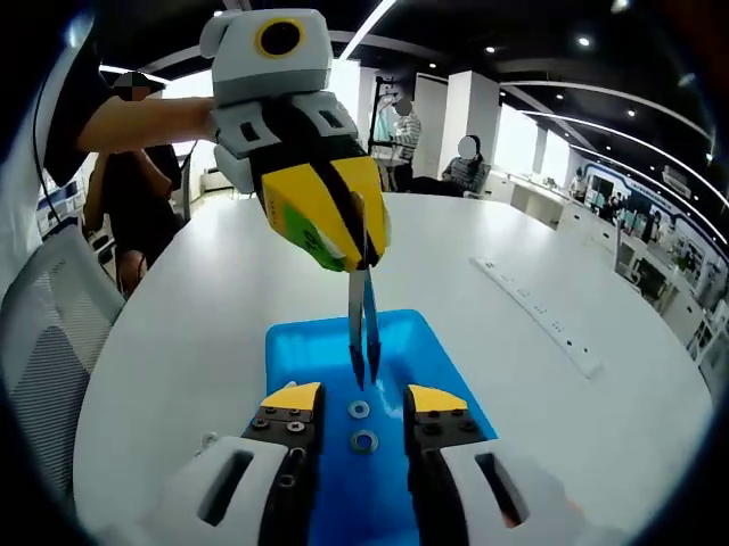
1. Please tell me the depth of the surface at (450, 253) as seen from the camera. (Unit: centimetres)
41.7 cm.
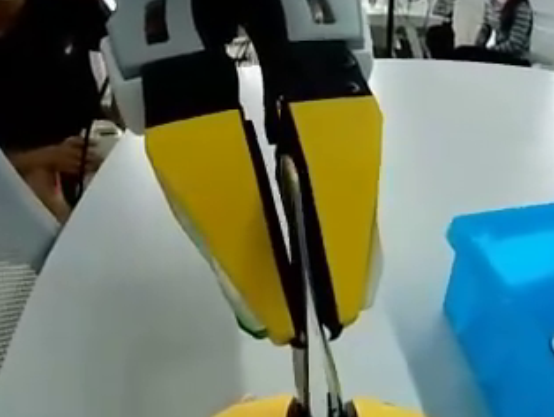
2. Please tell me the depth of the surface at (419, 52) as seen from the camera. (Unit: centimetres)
205.7 cm.
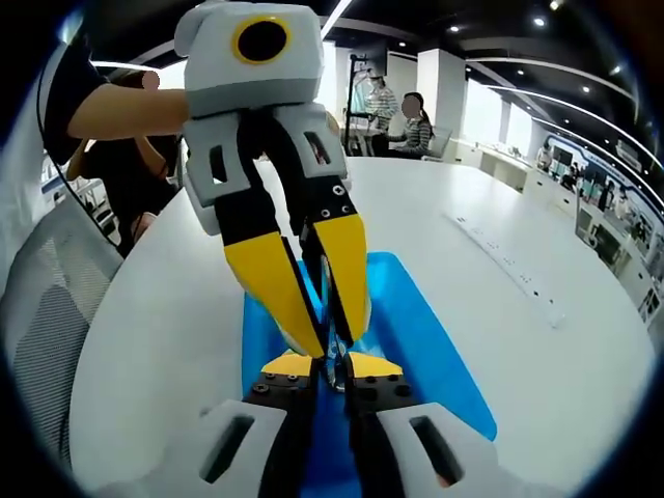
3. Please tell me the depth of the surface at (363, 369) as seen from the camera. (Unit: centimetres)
8.8 cm.
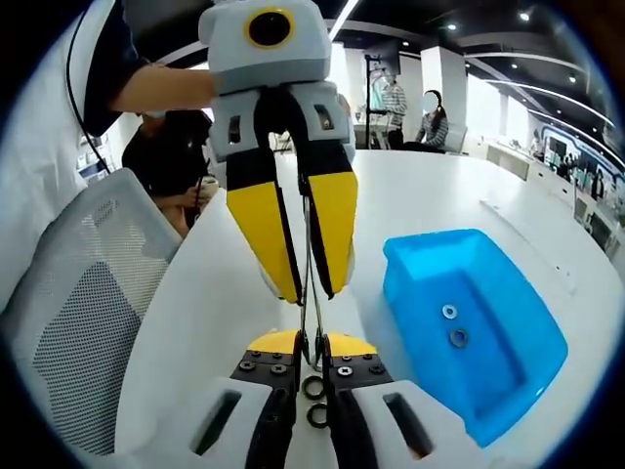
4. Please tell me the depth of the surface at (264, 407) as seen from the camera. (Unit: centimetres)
4.5 cm.
